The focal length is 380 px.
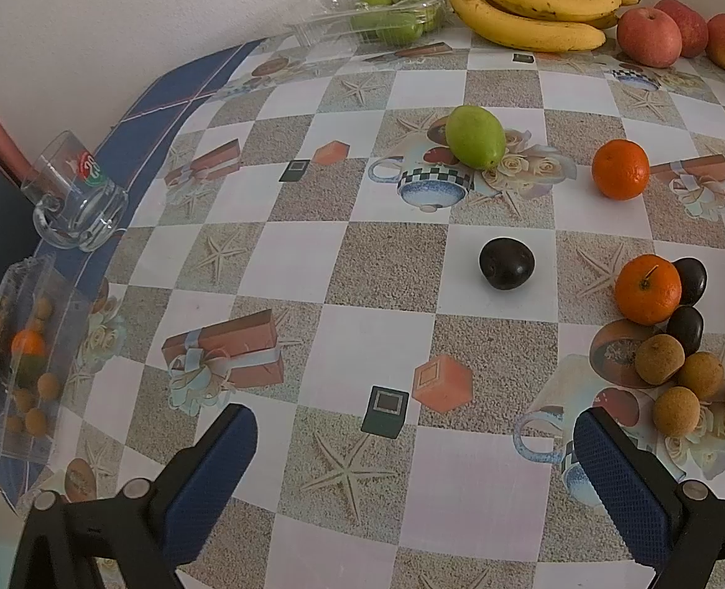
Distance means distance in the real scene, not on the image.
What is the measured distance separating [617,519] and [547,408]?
10.0cm

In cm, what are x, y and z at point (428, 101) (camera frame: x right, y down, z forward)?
(5.2, -16.4, 29.2)

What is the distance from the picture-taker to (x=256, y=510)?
179mm

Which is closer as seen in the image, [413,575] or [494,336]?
[413,575]

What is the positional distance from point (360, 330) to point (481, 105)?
0.685 ft

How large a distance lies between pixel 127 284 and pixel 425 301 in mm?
259

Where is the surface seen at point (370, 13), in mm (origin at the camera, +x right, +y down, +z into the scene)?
(-2, -293, 321)

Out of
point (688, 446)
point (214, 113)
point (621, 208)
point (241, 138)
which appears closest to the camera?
point (688, 446)

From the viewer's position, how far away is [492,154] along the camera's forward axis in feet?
0.719

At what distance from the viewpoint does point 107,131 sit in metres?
0.734

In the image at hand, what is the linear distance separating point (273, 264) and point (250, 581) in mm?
198

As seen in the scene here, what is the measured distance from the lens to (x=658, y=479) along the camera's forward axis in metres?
0.058

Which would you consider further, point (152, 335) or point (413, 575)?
point (152, 335)

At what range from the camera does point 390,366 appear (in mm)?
197

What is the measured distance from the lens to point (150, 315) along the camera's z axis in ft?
0.874

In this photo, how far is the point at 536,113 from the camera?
25.6 cm

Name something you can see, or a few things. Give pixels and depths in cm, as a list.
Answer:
- lone dark plum [506, 264]: 18.4 cm

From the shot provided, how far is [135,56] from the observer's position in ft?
1.798
